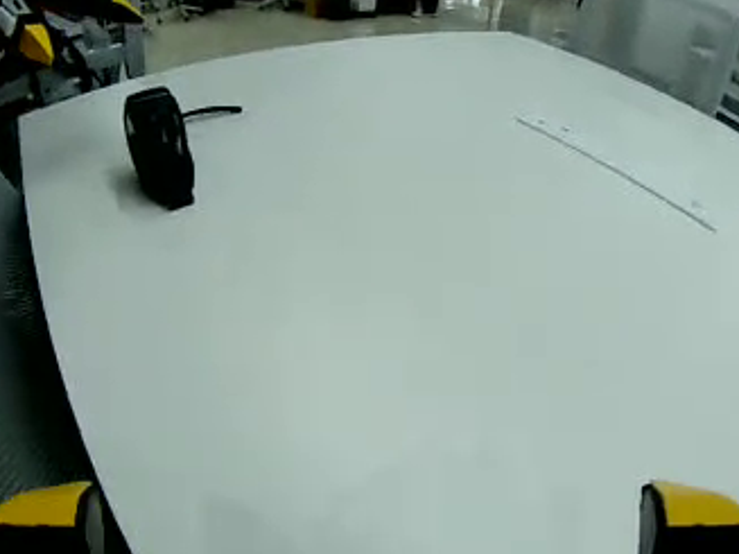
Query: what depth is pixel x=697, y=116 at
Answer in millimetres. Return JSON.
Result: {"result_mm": 819}
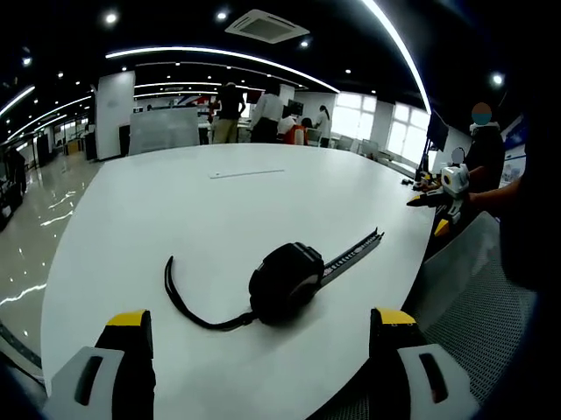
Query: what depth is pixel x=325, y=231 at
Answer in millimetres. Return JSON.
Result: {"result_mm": 369}
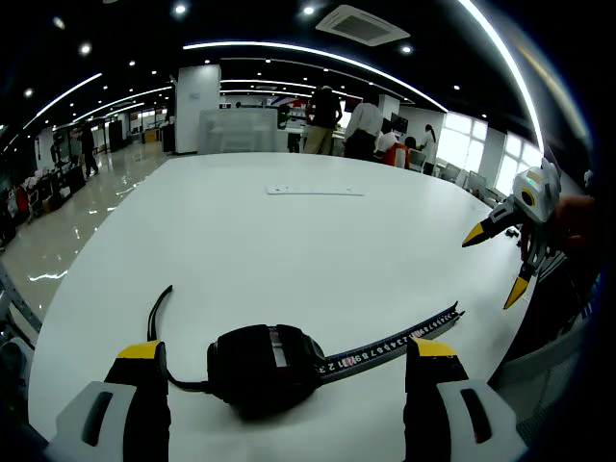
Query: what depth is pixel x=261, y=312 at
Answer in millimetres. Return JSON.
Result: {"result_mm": 225}
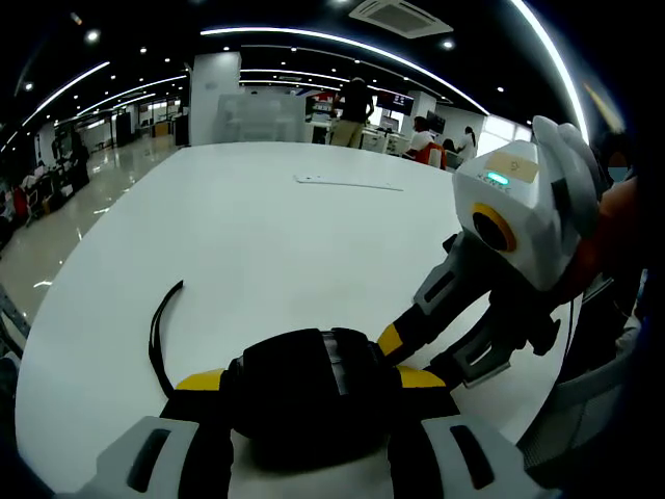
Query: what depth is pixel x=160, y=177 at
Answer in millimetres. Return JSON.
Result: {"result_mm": 458}
